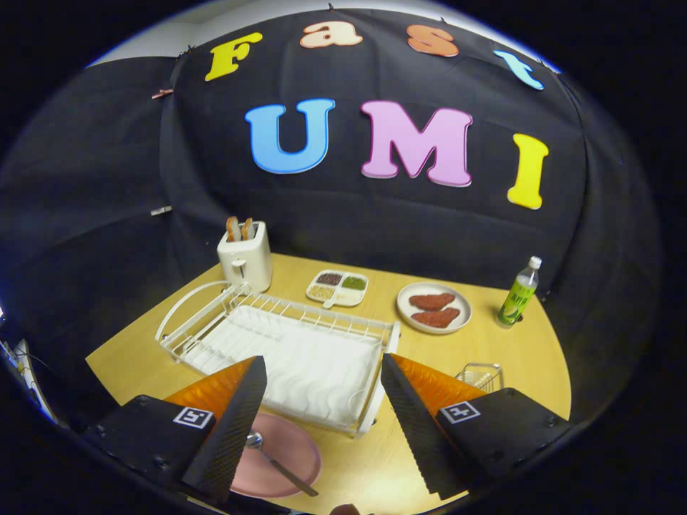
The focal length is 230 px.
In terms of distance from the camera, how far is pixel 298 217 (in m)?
0.819

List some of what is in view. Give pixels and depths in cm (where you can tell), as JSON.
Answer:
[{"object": "pink plate", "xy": [283, 458]}, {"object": "white dish rack", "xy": [290, 350], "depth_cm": 42.1}, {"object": "small wire basket", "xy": [481, 375]}, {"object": "bench", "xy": [526, 357]}]

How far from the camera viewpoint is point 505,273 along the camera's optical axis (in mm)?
733

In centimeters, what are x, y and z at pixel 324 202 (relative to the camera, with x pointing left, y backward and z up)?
(6.2, -77.6, 21.7)

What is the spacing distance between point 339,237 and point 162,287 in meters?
0.846

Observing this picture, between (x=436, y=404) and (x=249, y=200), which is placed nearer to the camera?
(x=436, y=404)

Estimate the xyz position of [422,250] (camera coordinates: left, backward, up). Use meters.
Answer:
(-0.273, -0.778, 0.028)

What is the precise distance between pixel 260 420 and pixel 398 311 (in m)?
0.421

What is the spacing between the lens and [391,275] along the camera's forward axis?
0.720m

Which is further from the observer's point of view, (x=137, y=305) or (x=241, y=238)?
(x=137, y=305)

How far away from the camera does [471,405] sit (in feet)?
0.211

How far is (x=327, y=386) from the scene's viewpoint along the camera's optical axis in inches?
13.46

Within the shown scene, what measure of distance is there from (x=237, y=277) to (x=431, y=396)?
0.578 meters

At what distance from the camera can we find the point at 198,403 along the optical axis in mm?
69

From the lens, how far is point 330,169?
28.47 inches

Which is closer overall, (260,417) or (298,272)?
(260,417)

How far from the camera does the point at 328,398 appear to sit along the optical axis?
31.9cm

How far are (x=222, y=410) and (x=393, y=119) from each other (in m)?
0.817
